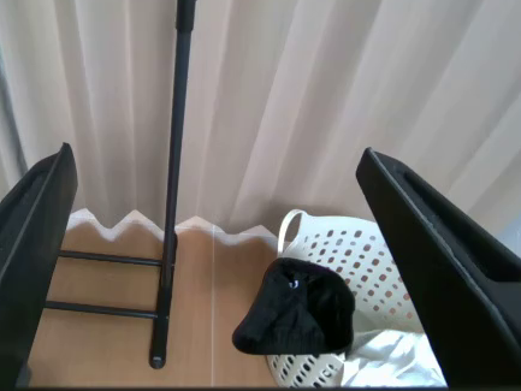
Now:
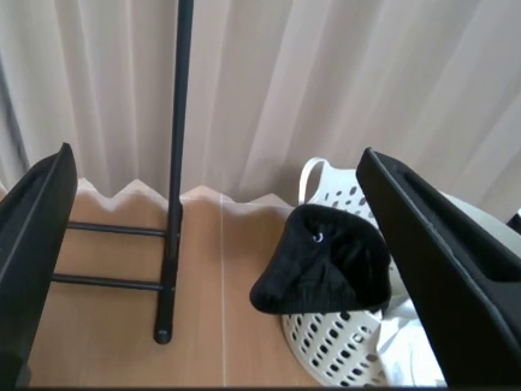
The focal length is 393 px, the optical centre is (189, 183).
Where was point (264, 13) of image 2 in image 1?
[251, 76]
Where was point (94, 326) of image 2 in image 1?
[95, 352]
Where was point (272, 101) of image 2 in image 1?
[259, 149]
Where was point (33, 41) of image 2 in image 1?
[43, 95]
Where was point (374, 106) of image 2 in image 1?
[352, 154]
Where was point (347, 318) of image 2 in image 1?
[316, 356]
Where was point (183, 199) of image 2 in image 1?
[178, 228]
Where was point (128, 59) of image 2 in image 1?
[128, 109]
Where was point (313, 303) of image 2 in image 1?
[286, 346]
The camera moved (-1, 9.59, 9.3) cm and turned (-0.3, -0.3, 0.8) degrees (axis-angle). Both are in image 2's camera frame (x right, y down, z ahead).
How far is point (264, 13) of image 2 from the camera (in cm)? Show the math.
Match in image 1: (251, 76)
Lens distortion: small
Corrected for the turn = (251, 76) rotated by (0.3, 0.3, -0.8) degrees = (252, 73)
Shift in y = 73 - 13 = 60 px
Pixels from centre = 73 - 183 = -110 px
Depth = (focal length * move down - pixels from centre * move ahead) / shift = (393 * 9.59 - (-110) * 9.3) / 60 = (3768.87 - (-1023)) / 60 = 4791.87 / 60 = 79.9 cm
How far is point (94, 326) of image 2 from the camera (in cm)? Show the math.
Match in image 1: (95, 352)
Lens distortion: small
Corrected for the turn = (95, 352) rotated by (0.3, 0.3, -0.8) degrees = (100, 351)
Shift in y = 351 - 326 = 25 px
Pixels from centre = 351 - 183 = 168 px
Depth = (focal length * move down - pixels from centre * move ahead) / shift = (393 * 9.59 - 168 * 9.3) / 25 = (3768.87 - 1562.4) / 25 = 2206.47 / 25 = 88.3 cm
